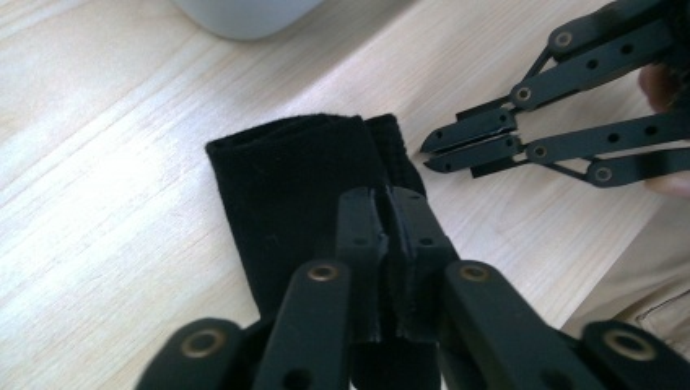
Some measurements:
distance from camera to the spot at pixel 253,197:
13.1 centimeters
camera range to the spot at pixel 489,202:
18.8 centimeters
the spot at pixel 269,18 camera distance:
14.1 centimeters
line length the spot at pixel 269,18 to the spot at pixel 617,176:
14.5 centimeters
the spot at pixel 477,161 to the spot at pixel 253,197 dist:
9.3 centimeters
